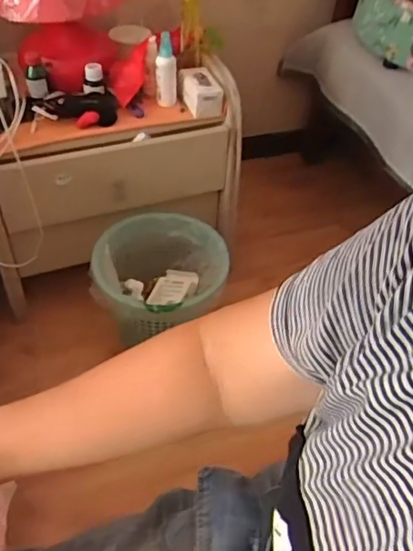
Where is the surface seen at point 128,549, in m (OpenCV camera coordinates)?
(-0.065, 0.225, 0.472)

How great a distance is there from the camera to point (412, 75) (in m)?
1.131

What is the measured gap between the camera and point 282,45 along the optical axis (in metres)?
1.500

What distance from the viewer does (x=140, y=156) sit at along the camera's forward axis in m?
1.052

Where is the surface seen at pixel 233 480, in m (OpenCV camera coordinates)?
(0.025, 0.186, 0.522)

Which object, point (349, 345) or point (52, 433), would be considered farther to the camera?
point (52, 433)

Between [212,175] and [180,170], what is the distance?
7.1 centimetres

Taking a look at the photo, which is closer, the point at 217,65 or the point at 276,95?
the point at 217,65

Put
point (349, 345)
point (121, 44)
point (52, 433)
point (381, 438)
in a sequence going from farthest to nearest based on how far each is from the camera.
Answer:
point (121, 44) > point (52, 433) > point (349, 345) > point (381, 438)

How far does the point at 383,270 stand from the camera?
31.8 cm

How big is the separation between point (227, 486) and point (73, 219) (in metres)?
0.706

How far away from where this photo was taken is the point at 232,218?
4.027 feet

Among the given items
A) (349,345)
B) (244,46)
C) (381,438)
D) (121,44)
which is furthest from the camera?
(244,46)

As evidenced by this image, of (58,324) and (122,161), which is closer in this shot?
(122,161)

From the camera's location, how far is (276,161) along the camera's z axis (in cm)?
168.0

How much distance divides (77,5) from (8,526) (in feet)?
2.774

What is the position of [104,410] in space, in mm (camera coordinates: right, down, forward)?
(-82, 108, 453)

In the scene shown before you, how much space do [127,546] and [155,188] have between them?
2.479ft

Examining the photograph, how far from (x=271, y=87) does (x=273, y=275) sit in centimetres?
59.2

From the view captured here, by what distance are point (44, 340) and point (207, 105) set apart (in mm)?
581

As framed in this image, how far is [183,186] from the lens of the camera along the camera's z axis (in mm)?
1135

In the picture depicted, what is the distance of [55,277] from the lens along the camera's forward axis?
1.207m

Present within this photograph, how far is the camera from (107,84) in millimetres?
1107
